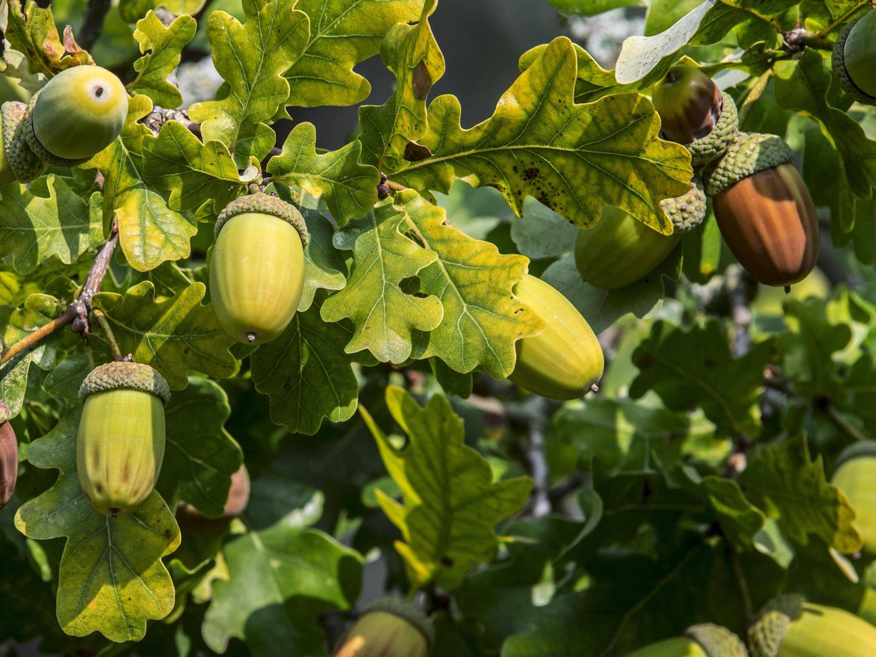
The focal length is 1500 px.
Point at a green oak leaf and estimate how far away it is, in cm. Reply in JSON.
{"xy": [556, 148], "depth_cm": 32.2}
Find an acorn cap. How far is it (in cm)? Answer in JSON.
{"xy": [264, 208], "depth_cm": 30.8}
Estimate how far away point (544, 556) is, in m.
0.425
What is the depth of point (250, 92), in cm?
32.6
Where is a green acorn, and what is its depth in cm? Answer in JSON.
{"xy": [120, 435], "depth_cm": 30.1}
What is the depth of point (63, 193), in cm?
34.1
